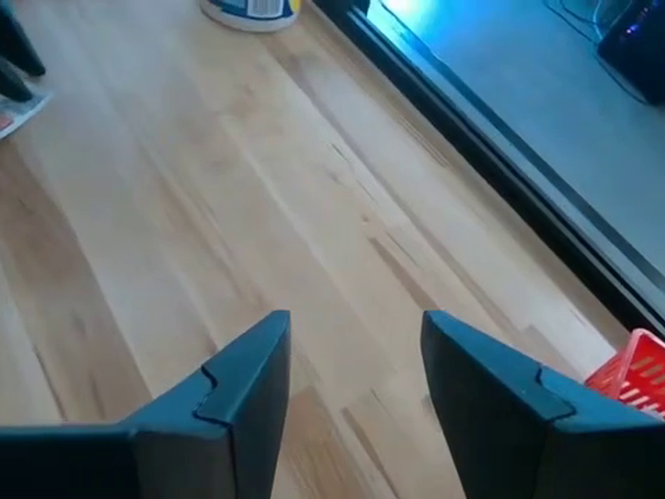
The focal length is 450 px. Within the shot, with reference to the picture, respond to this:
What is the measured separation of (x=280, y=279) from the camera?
0.997ft

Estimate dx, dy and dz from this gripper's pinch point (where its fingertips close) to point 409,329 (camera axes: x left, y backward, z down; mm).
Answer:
(-45, -198, 35)

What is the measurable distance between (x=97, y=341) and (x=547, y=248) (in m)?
0.34

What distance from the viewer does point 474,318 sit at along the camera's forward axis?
32.5 centimetres

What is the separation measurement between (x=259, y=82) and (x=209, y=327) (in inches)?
9.45

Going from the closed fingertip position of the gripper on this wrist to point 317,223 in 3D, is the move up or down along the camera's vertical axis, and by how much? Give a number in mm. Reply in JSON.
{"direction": "up", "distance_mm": 38}

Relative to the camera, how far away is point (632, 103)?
2.25 meters

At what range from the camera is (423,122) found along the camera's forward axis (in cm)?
42.9

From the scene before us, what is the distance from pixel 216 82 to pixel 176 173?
0.11 metres

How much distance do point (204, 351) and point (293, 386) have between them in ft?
0.19

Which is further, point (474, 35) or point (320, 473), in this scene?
point (474, 35)

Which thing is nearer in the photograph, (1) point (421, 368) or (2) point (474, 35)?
(1) point (421, 368)

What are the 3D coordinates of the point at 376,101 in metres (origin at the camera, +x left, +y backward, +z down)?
(-0.041, -0.429, -0.141)

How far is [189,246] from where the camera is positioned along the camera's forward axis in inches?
11.85

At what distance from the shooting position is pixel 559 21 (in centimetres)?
253.3

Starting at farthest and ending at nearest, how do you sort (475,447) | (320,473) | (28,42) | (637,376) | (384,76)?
(384,76)
(28,42)
(637,376)
(320,473)
(475,447)

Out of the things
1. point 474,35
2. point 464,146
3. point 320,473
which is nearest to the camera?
point 320,473

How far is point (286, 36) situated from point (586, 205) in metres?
1.66

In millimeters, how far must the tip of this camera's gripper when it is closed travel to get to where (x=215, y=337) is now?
185

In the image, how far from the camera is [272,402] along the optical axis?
3.24 inches

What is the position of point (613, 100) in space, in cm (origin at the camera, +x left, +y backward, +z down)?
(-136.8, -221.0, -72.7)

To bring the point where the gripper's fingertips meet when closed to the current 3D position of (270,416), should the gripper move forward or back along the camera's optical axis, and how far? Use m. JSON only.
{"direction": "back", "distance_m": 0.028}

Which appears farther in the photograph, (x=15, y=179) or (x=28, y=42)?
(x=28, y=42)

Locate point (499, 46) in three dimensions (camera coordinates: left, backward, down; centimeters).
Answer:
(-82.8, -224.2, -100.9)

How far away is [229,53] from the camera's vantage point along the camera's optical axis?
0.42 m

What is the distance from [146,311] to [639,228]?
1.99 m

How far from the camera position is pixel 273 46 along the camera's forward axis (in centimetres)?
43.9
